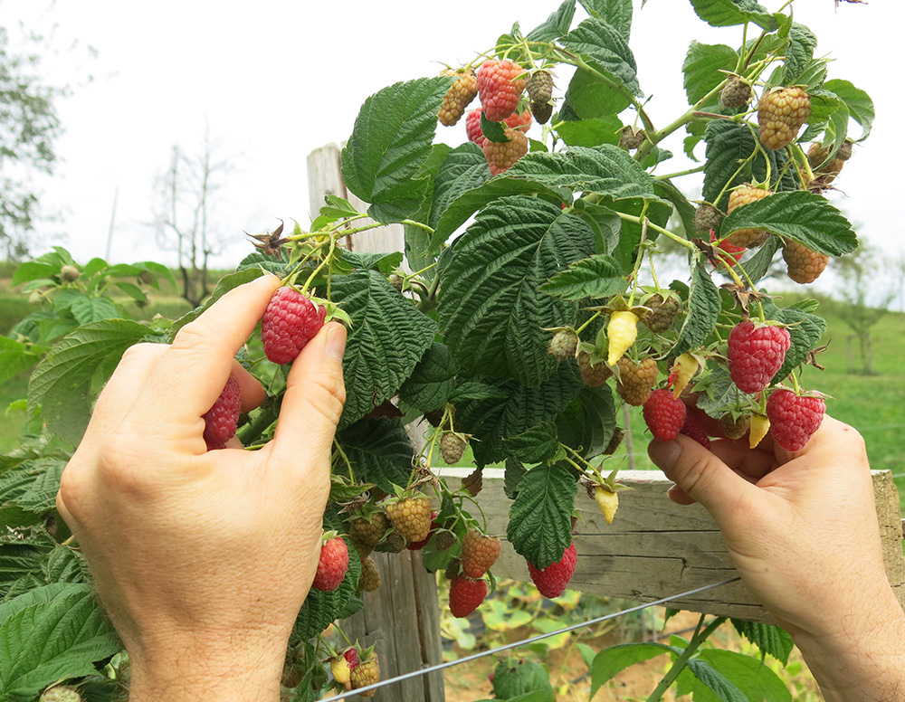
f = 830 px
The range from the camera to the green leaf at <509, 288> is 26.7 centimeters.
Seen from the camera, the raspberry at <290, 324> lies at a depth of 26.1 centimeters.
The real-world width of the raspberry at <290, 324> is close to 1.8 centimeters.
